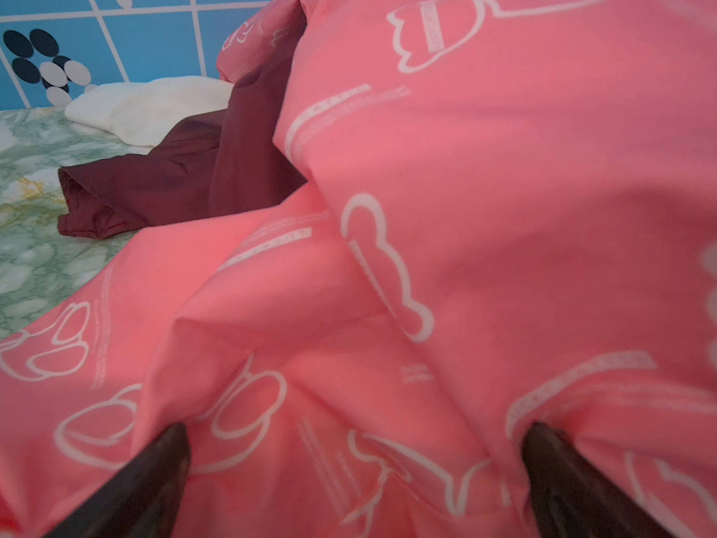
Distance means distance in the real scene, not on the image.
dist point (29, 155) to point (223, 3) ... 22.8 centimetres
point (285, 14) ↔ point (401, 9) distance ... 18.0 centimetres
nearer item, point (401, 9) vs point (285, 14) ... point (401, 9)
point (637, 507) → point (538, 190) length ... 5.6 centimetres
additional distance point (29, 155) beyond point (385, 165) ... 22.3 centimetres
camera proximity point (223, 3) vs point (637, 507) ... point (637, 507)
